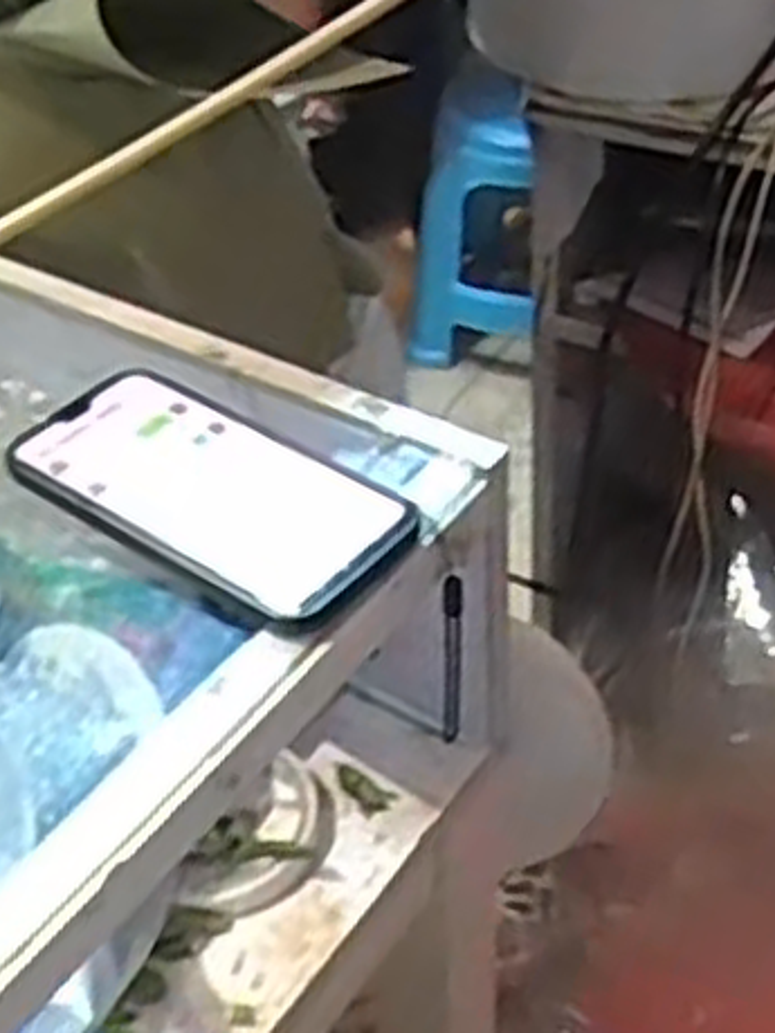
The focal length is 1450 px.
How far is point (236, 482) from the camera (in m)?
0.544
